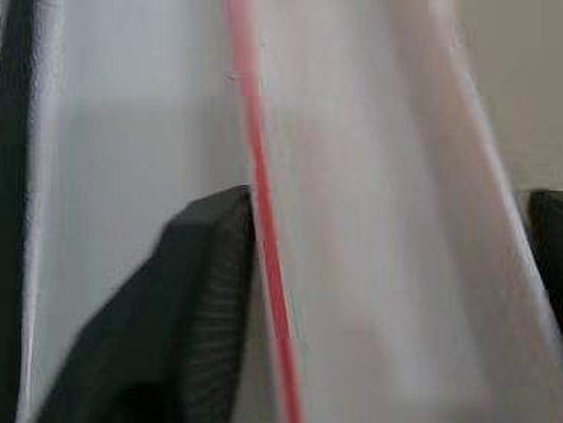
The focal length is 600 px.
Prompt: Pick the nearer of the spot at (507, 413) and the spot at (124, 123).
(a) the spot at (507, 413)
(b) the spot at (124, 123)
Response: a

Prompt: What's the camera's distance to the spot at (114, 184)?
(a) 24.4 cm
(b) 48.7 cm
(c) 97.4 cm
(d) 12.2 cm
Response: d

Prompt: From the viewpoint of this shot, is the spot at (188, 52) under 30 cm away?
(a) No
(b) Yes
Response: b

